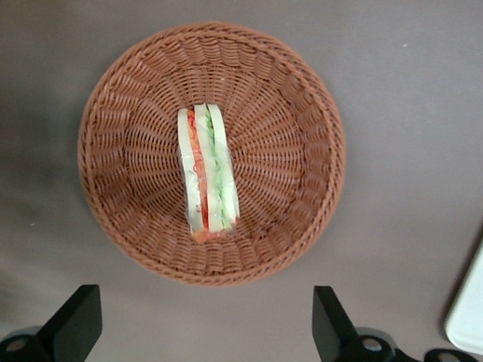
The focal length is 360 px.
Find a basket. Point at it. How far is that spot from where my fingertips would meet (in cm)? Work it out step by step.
Where the fingertips would meet: at (209, 290), depth ≈ 16.3 cm
Basket: at (291, 124), depth ≈ 42.7 cm
Ahead = object depth - fingertip depth = 42.7 - 16.3 = 26.4 cm
Right of the fingertips ≈ 7.7 cm
Down from the fingertips ≈ -11.3 cm
Straight-line distance = sqrt(ahead^2 + right^2 + down^2) = sqrt(26.4^2 + 7.7^2 + (-11.3)^2) = 29.7 cm
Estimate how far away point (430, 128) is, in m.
0.429
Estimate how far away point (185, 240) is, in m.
0.460
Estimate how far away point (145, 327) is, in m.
0.507
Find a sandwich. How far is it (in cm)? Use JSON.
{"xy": [207, 171], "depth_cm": 36.4}
